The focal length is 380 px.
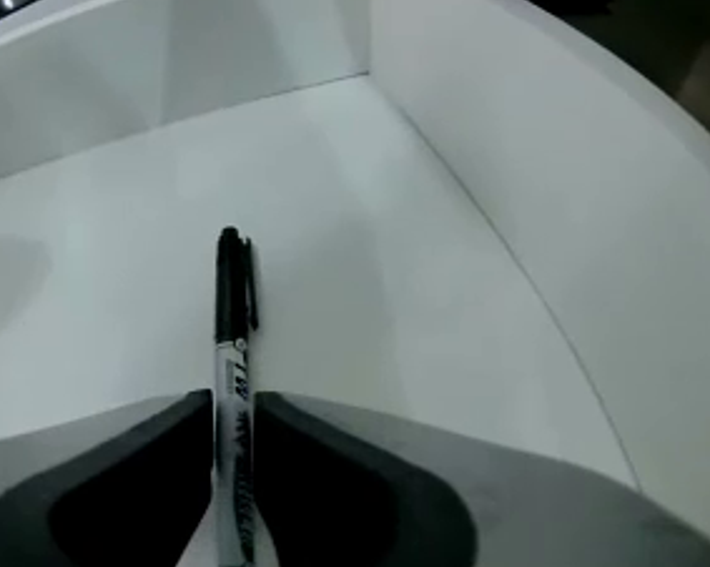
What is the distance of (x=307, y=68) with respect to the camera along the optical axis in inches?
7.82

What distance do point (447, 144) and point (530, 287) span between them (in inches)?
2.84

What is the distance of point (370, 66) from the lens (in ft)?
0.686

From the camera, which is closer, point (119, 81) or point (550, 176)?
point (550, 176)

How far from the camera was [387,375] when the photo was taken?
13.4cm

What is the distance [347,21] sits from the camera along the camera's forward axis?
18.4 cm

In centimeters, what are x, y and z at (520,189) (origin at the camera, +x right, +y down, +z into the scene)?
(6.4, -3.3, 14.4)

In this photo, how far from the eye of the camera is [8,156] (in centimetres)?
15.0

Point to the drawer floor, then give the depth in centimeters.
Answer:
[126,211], 15.6 centimeters

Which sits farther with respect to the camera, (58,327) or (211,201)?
(211,201)

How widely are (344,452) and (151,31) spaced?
19.6 centimetres

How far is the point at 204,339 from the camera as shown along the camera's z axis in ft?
0.436

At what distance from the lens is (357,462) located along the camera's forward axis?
79mm

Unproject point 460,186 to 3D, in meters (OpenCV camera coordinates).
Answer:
(0.050, -0.043, 0.177)

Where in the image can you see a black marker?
(232, 302)

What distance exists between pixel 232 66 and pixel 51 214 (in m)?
0.131

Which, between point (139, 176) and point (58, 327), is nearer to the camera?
point (58, 327)

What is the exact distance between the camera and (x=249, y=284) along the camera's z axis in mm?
138

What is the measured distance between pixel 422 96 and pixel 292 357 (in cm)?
13.5
